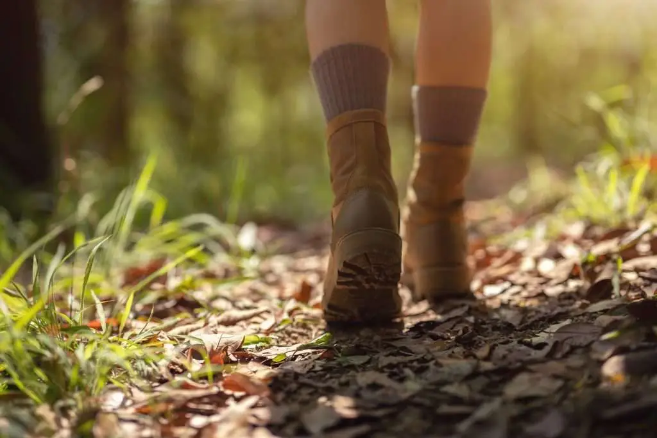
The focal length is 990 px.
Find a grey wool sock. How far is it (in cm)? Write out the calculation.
Location: (448, 113)
Edges: (414, 113), (482, 111)
Size in pixels = sqrt((482 - 414)^2 + (113 - 111)^2) = 68 px
Physical size: about 8.4 cm
Distance = focal length * physical size / size in pixels = 990 * 8.4 / 68 = 122.3 cm
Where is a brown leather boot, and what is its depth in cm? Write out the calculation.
Location: (362, 222)
Edges: (360, 109), (364, 320)
Size in pixels = sqrt((364 - 360)^2 + (320 - 109)^2) = 211 px
Physical size: about 24.1 cm
Distance = focal length * physical size / size in pixels = 990 * 24.1 / 211 = 113.1 cm
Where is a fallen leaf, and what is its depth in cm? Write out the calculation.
Location: (531, 386)
Edges: (503, 389), (563, 382)
Size in pixels = sqrt((563 - 503)^2 + (389 - 382)^2) = 60 px
Physical size: about 5.5 cm
Distance = focal length * physical size / size in pixels = 990 * 5.5 / 60 = 90.8 cm
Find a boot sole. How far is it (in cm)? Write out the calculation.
Location: (367, 276)
Edges: (360, 322), (375, 228)
Size in pixels = sqrt((375 - 360)^2 + (322 - 228)^2) = 95 px
Physical size: about 10.6 cm
Distance = focal length * physical size / size in pixels = 990 * 10.6 / 95 = 110.5 cm
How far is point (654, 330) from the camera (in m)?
0.948
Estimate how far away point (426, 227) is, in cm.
126.5
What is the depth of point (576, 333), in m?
1.008
